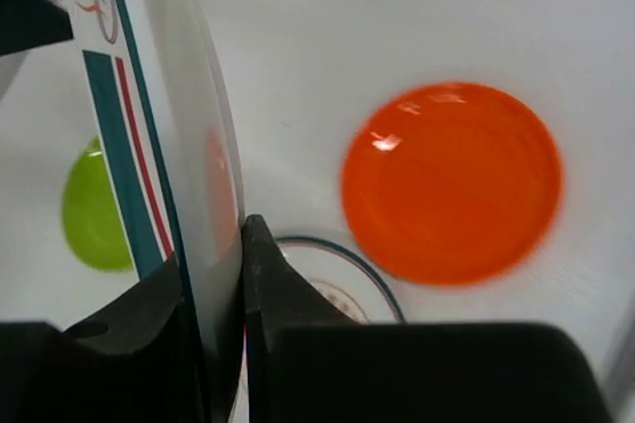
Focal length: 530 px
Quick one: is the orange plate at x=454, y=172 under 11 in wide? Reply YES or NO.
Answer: YES.
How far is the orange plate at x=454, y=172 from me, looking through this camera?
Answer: Approximately 14.9 in.
